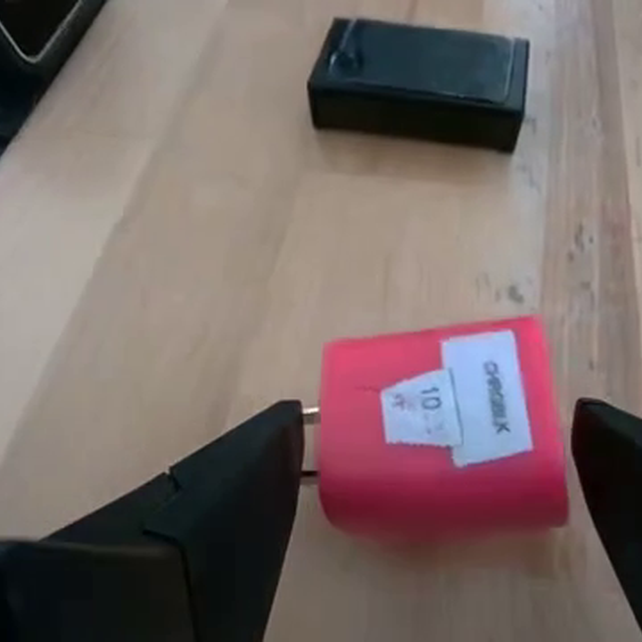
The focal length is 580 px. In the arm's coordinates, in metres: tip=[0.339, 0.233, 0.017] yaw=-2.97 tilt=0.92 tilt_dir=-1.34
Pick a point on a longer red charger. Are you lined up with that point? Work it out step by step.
Longer red charger: at (443, 462)
Spot straight below the gripper: (438, 419)
Error right in the picture ≈ 0.000 m
Error up in the picture ≈ -0.013 m
Picture right, in the arm's axes = (cos(yaw), sin(yaw)) = (cos(-2.97), sin(-2.97)) = (-0.985, -0.171)
Picture up, in the arm's axes = (-sin(yaw), cos(yaw)) = (0.171, -0.985)
Move = error right × picture right + error up × picture up = 0.000 × (-0.985, -0.171) + (-0.013) × (0.171, -0.985) = (-0.002, 0.013) m
Target = tip + move = (0.339, 0.233) + (-0.002, 0.013) = (0.337, 0.246) m
Length of the move = √((-0.002)² + 0.013²) = 0.013 m
Lined up (within 0.02 m)? 0.013 < 0.02, so yes
